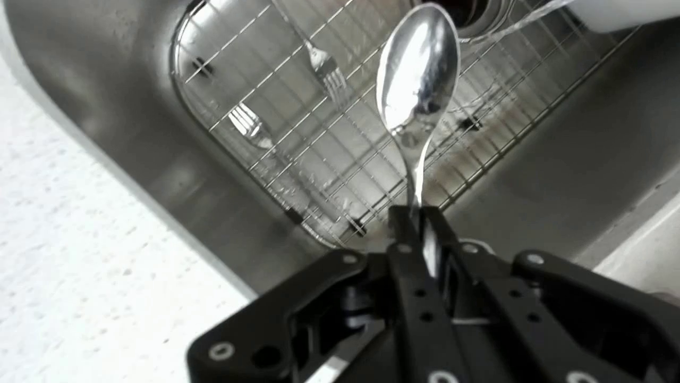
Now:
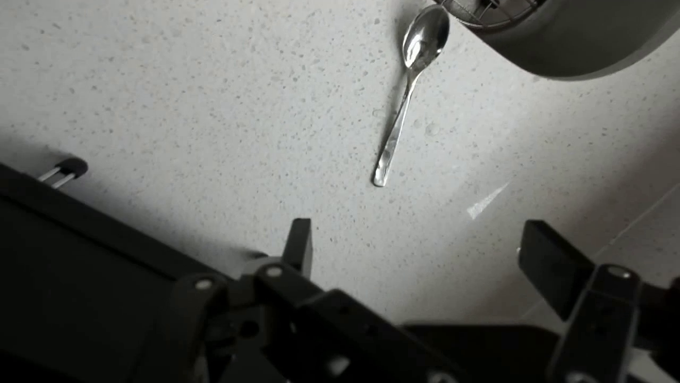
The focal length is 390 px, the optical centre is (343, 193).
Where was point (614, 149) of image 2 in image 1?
out of view
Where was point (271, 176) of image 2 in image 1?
out of view
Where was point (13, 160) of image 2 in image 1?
out of view
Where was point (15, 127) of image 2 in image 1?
out of view
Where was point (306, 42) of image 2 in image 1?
[23, 277]
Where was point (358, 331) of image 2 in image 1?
on the gripper
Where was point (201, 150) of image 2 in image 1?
out of view
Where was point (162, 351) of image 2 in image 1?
on the gripper
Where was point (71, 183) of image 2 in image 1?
out of view
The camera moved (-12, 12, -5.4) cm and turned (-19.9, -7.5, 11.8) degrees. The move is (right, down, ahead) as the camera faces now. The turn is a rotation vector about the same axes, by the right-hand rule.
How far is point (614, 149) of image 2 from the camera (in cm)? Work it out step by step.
Same point in image 1: out of view, so can't triangulate
Estimated depth ≈ 36.2 cm
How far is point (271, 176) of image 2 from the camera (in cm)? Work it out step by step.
Same point in image 1: out of view, so can't triangulate
Estimated depth ≈ 36.5 cm
